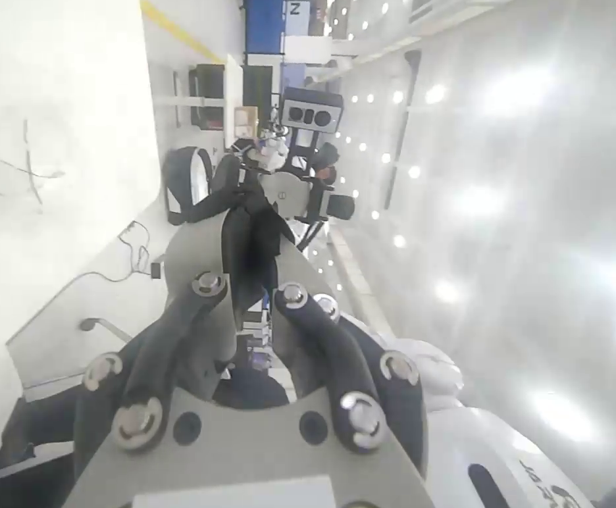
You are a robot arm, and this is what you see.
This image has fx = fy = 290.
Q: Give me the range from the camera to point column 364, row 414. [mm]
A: 66
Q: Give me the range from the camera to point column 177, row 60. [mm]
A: 2223
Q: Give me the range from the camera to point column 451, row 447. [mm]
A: 451
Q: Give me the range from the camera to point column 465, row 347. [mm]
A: 4911
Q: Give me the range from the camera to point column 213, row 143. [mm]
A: 3558
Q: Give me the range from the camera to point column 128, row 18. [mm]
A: 399
